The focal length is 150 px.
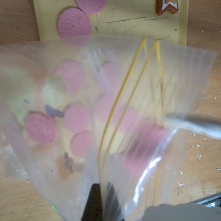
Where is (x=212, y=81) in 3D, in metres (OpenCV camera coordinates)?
(0.208, -0.056, 0.333)

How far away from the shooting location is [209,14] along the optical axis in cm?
28.1

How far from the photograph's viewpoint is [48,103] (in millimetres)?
202

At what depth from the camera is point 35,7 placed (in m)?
0.169

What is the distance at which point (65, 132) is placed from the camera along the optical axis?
0.728ft

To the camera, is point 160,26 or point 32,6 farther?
point 160,26

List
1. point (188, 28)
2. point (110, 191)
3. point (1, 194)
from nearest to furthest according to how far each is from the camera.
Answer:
point (110, 191)
point (1, 194)
point (188, 28)

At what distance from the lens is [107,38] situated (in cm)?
21.4

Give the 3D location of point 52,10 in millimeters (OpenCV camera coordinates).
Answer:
(-71, -114, 179)

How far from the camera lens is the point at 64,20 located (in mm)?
188

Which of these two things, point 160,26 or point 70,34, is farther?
point 160,26

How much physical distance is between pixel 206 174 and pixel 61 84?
41.7 cm

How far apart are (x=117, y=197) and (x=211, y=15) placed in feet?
1.094

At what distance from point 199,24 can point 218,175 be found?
37.0cm

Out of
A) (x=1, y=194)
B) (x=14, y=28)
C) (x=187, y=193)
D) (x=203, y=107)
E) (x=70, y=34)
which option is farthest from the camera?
(x=187, y=193)

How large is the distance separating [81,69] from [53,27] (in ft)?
0.196

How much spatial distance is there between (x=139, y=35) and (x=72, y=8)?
104mm

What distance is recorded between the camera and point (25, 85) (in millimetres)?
184

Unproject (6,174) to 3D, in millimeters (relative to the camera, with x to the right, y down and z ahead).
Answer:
(-147, 85, 212)

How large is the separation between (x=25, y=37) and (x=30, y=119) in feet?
0.313

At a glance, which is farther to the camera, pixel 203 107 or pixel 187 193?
pixel 187 193

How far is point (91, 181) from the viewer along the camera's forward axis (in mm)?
264

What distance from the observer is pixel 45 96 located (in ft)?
0.650
